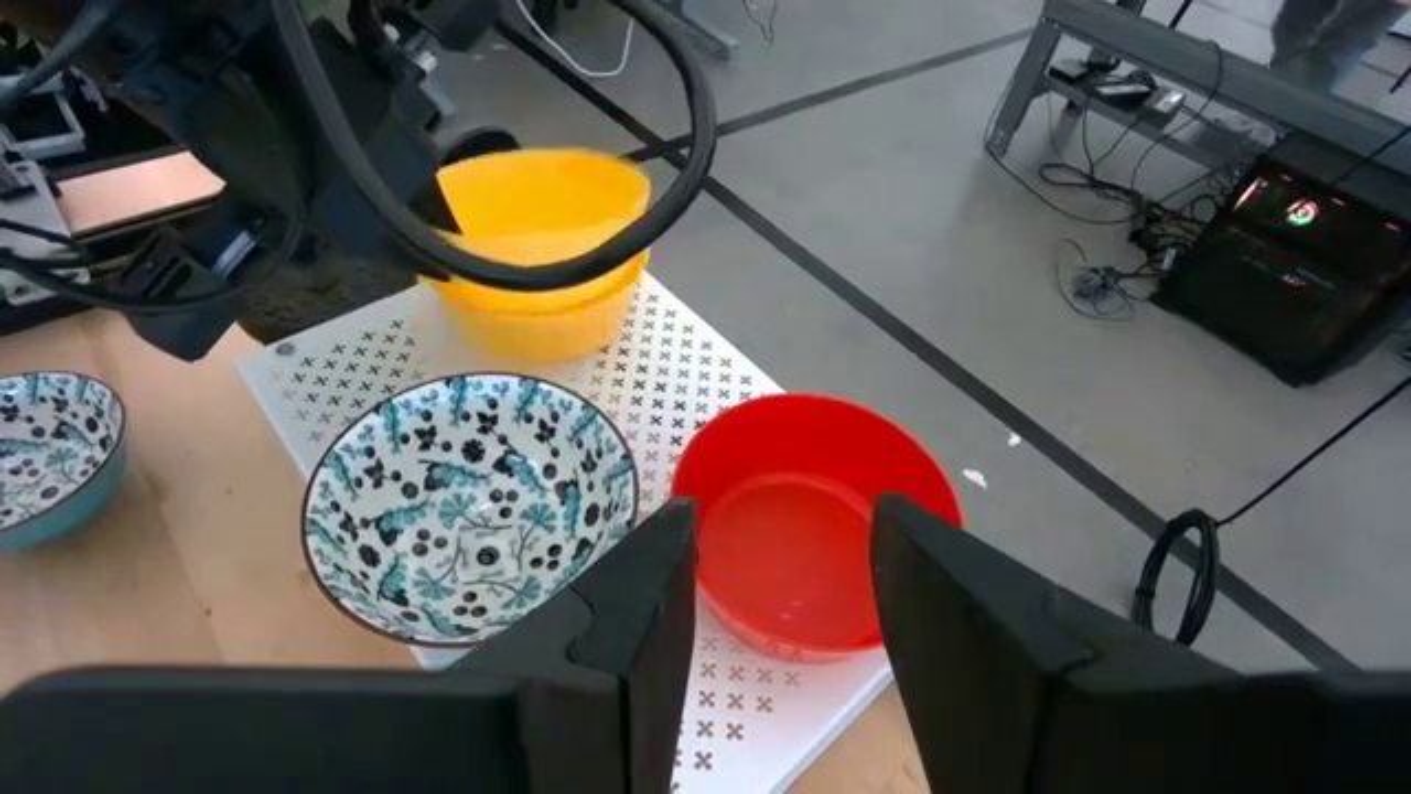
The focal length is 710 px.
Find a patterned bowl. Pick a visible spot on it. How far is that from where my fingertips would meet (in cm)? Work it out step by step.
Where the fingertips would meet: pixel (776, 522), depth ~ 10.9 cm
Patterned bowl: pixel (472, 486), depth ~ 30.8 cm
Ahead = object depth - fingertip depth = 30.8 - 10.9 = 19.9 cm
Right of the fingertips ~ -11.2 cm
Down from the fingertips ~ 1.8 cm
Total distance = sqrt(ahead**2 + right**2 + down**2) = sqrt(19.9**2 + (-11.2)**2 + 1.8**2) = 22.9 cm
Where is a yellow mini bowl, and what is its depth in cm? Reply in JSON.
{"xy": [541, 201], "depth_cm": 41.0}
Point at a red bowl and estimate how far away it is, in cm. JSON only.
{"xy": [790, 464], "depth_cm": 33.4}
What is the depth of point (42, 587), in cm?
40.8
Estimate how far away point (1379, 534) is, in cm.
158.2
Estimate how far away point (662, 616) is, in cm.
7.2
